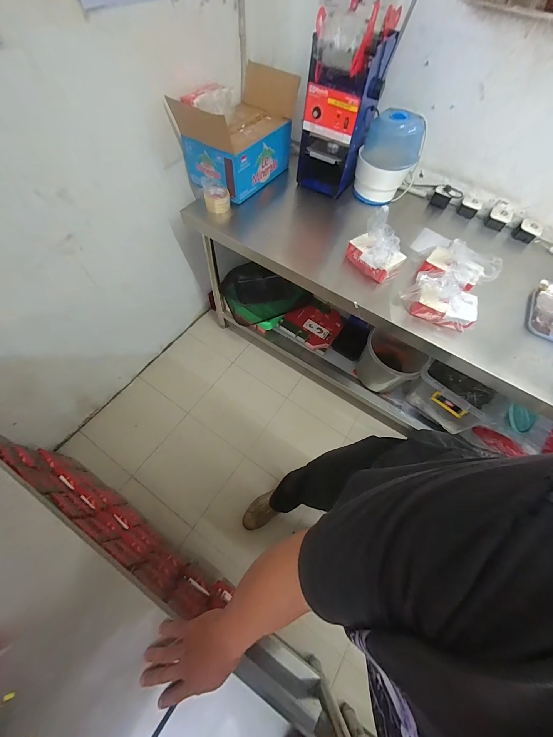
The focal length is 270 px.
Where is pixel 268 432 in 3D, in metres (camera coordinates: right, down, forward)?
(-0.046, 0.375, 1.571)

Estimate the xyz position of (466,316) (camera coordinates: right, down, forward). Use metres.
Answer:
(0.600, -0.163, 0.851)

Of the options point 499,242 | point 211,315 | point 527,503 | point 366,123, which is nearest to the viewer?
point 527,503

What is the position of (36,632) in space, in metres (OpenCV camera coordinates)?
(-0.510, 0.561, 0.575)

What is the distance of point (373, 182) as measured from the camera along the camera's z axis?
3.796 feet

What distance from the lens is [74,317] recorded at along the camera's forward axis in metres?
1.097

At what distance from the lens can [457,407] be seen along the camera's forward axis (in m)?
1.160

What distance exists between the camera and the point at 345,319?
160.0 cm

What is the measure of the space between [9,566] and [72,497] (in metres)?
0.300

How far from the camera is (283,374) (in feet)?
5.434

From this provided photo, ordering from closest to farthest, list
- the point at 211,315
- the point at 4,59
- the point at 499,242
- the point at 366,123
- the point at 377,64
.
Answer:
the point at 4,59
the point at 377,64
the point at 366,123
the point at 499,242
the point at 211,315

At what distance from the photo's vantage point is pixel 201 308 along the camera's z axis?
172.0 centimetres

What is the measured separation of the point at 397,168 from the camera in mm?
1093

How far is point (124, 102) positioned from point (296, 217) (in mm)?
814

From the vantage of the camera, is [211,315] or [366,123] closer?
[366,123]

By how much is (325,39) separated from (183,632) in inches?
59.56

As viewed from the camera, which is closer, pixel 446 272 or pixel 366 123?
pixel 446 272

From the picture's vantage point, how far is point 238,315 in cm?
158.3

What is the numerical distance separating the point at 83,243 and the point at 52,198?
16.4 cm

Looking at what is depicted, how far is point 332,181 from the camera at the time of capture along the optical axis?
115.4cm

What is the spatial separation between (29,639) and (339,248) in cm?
165.3

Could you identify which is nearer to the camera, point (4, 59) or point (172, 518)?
point (4, 59)

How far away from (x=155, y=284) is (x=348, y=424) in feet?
4.212
